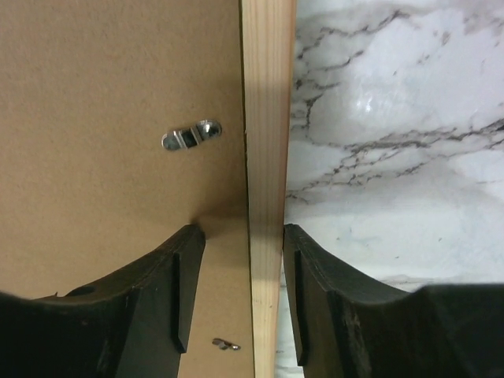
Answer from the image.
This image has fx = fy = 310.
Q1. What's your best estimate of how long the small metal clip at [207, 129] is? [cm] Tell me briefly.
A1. Judging from the image, the small metal clip at [207, 129] is about 2.6 centimetres long.

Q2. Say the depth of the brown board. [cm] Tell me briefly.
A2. Along the camera's viewing axis, the brown board is 11.0 centimetres out.

